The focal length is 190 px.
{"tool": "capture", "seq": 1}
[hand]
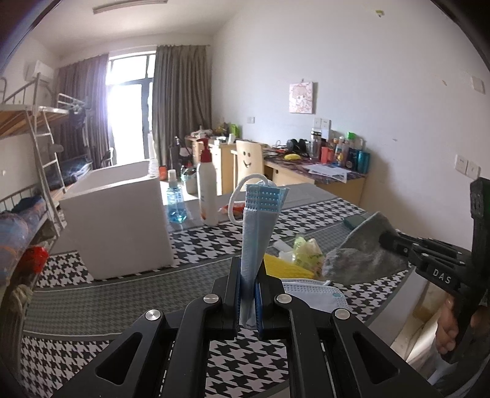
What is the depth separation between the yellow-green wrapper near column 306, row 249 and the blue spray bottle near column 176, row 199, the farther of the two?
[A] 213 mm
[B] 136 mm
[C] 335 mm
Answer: [B]
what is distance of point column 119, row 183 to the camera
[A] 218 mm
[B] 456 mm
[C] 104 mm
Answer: [A]
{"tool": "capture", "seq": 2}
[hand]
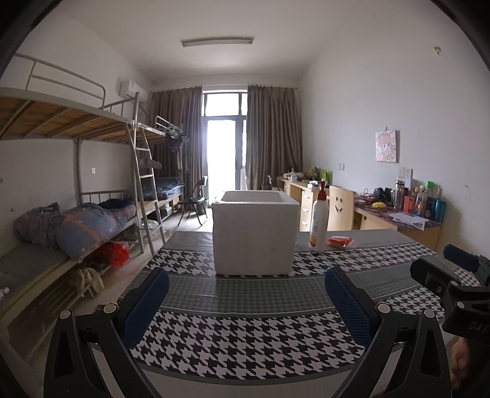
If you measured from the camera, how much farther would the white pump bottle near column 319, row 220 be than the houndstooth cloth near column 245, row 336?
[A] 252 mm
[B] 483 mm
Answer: [A]
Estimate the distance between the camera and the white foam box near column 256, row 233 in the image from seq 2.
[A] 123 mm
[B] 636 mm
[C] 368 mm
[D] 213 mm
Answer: [C]
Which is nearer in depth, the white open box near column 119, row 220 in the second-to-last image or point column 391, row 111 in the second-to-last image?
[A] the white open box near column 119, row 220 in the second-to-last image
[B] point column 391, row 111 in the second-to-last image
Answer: [A]
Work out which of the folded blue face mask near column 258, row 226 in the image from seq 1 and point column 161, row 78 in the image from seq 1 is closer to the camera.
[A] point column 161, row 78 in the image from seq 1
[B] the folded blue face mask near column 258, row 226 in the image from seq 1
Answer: [B]
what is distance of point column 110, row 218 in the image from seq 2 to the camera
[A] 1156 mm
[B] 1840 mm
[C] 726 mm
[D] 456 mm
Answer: [A]
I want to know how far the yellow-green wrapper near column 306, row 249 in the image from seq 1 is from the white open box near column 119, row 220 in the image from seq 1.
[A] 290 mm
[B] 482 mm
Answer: [A]
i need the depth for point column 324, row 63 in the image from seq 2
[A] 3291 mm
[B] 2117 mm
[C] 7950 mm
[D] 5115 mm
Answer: [B]
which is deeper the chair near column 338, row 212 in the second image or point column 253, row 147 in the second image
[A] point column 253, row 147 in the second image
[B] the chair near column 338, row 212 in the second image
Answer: [A]
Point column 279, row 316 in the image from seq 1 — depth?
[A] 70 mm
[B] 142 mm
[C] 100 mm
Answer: [A]
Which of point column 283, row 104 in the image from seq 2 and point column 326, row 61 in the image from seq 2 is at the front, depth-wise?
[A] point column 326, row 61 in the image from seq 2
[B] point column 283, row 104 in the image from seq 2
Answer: [A]
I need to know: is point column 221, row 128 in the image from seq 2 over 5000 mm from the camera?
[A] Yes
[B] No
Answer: [B]
